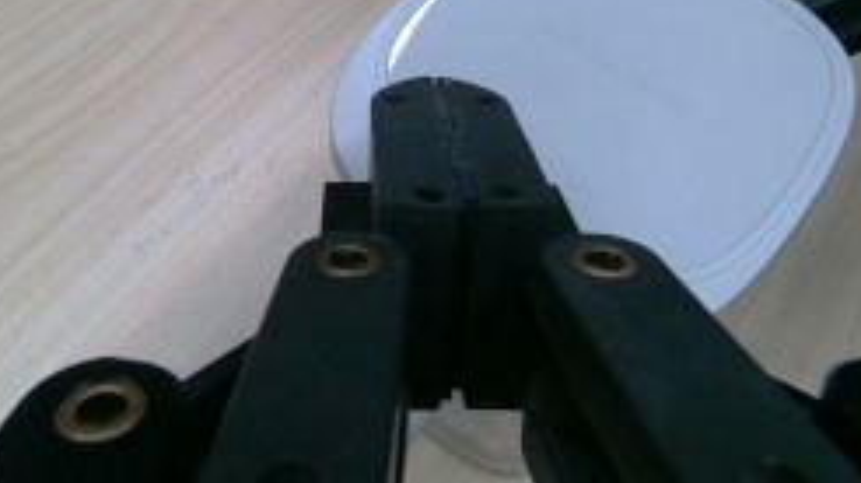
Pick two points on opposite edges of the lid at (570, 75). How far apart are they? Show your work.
True size ≈ 7.3 cm
Edges: (391, 12), (827, 167)
Size in pixels = √((827 − 391)² + (167 − 12)²) = 463 px
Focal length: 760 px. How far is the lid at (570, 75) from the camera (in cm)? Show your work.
Depth = focal length × true size ÷ size in pixels = 760 × 7.3 ÷ 463 = 12.0 cm
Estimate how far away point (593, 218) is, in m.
0.109
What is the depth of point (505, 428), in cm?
20.2
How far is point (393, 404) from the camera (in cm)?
5.8
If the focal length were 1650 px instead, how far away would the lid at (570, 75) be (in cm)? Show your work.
Depth = focal length × true size ÷ size in pixels = 1650 × 7.3 ÷ 463 = 26.0 cm
